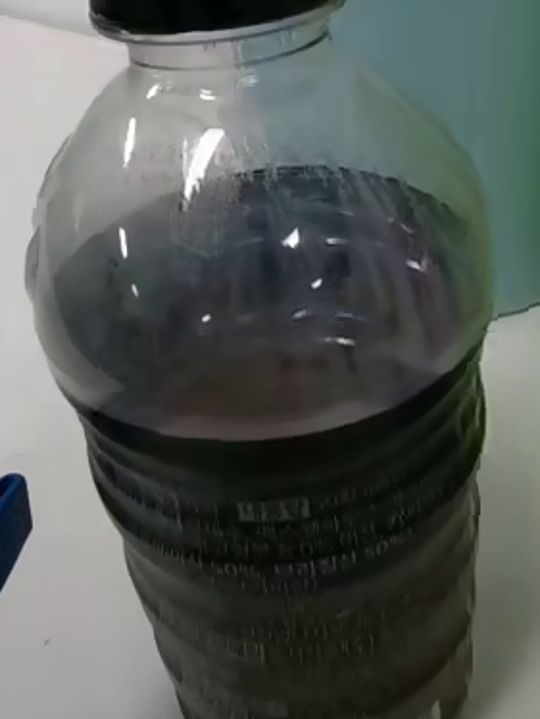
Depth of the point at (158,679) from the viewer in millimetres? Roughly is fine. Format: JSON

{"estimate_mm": 199}

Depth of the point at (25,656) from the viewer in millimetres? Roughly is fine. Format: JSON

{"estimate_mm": 208}

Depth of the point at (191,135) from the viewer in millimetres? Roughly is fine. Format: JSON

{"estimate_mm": 86}

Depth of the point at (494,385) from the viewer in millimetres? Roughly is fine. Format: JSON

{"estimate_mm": 263}

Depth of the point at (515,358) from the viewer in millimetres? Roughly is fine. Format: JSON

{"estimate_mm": 272}

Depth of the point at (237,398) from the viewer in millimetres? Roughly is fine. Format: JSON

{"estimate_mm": 90}

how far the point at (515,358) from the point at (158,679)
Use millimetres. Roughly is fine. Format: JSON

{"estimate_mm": 159}

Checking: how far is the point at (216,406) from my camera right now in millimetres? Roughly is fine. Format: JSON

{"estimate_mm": 91}

